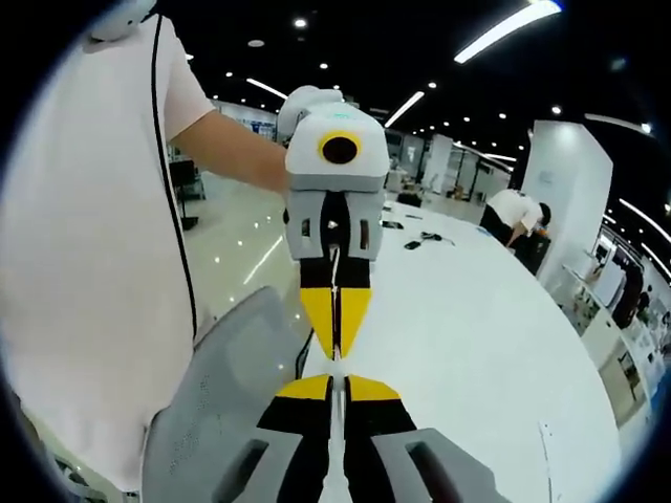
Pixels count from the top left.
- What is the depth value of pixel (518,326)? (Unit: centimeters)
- Around 55.8 centimeters.
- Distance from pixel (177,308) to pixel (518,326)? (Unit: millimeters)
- Close to 895 millimeters.
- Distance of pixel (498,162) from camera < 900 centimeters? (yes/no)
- yes
